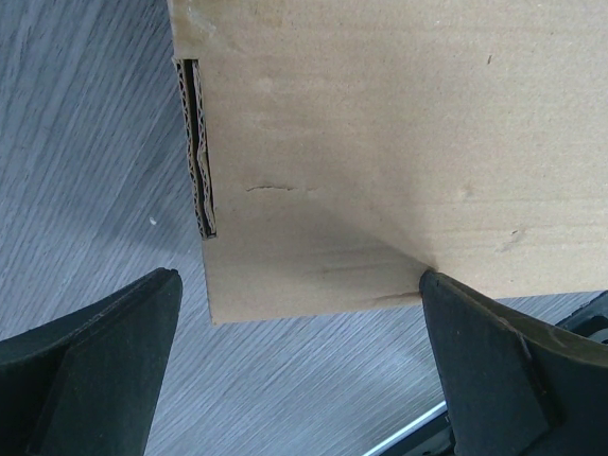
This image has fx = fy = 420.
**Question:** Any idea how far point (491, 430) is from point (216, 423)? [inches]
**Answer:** 7.5

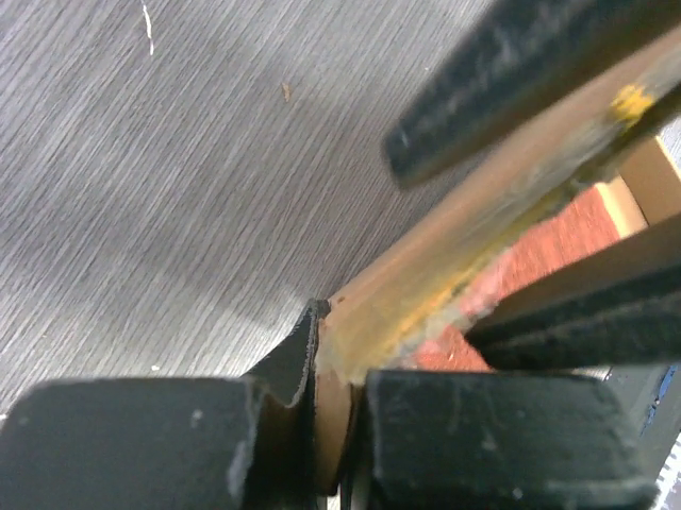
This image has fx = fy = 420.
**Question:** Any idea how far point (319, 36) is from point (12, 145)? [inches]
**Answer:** 5.9

